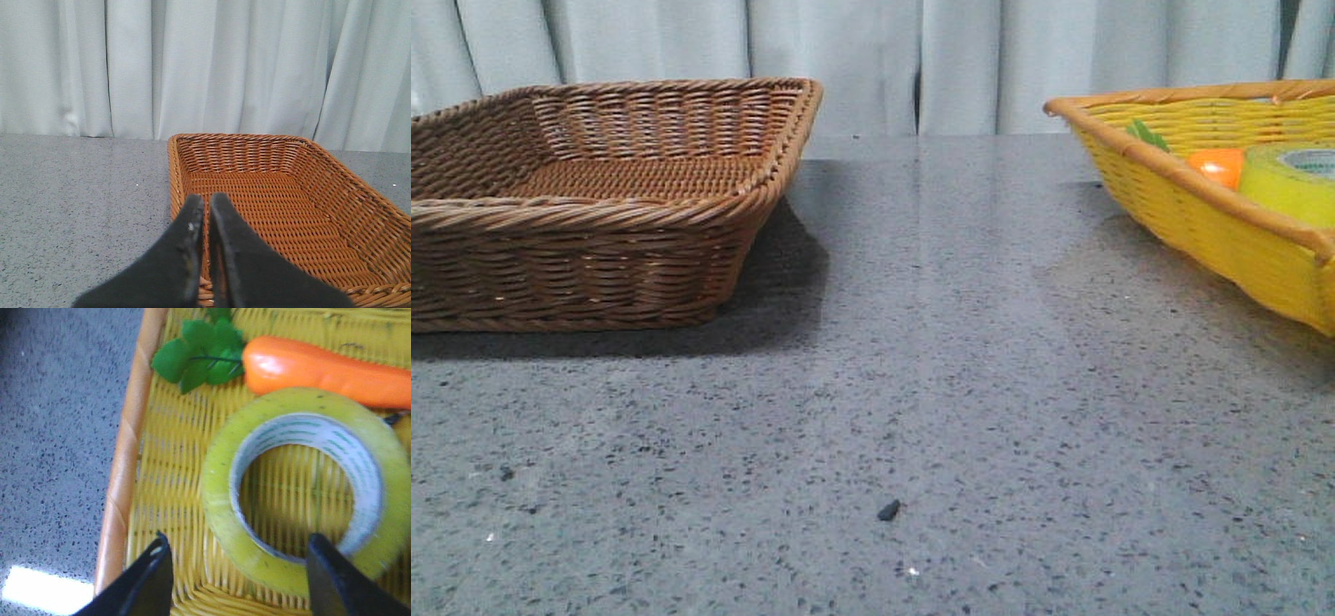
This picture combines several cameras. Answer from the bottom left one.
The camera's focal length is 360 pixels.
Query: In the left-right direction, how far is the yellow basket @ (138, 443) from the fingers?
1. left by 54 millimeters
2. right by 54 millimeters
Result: 1
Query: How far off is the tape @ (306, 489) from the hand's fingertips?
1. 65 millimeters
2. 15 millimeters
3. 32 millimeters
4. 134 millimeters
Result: 4
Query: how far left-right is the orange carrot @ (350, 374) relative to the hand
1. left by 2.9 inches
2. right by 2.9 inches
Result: 2
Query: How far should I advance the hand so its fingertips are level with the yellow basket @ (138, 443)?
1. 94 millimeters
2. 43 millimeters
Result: 1
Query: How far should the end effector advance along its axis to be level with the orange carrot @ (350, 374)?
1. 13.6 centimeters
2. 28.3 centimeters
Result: 1
